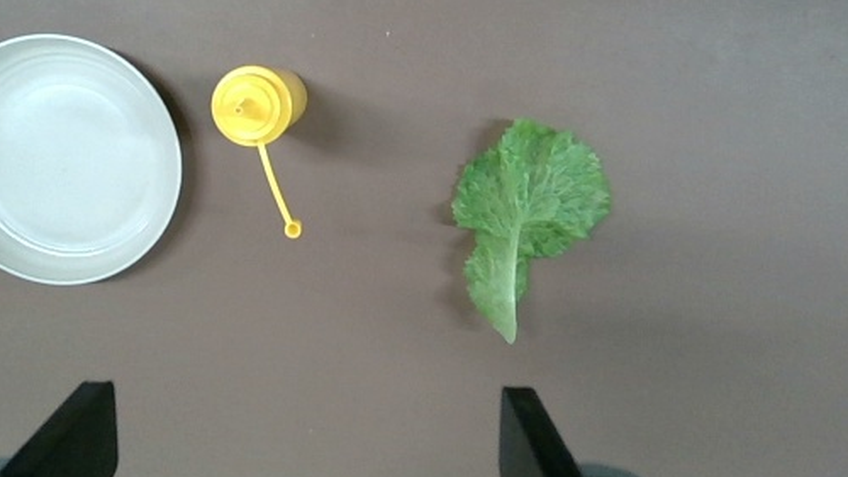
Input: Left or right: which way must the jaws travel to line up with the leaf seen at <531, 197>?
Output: From what I can see, right.
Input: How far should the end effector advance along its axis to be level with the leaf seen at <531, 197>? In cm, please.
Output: 35.5cm more.
